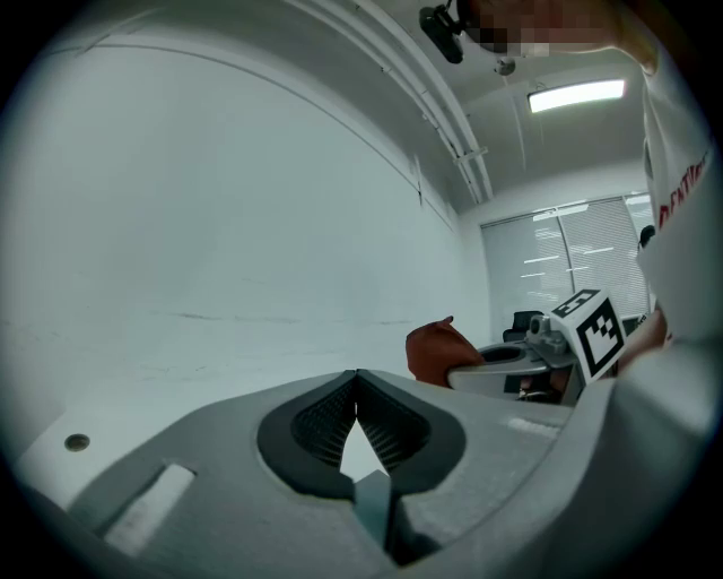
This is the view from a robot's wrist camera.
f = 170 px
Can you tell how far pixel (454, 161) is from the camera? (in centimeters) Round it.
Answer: About 152 cm.
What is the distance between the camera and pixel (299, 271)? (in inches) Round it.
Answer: About 22 in.
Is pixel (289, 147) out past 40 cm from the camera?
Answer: Yes.
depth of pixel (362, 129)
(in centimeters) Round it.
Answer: About 93 cm.
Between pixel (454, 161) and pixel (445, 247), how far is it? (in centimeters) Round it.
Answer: About 102 cm.
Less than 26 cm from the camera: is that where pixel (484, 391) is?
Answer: Yes.
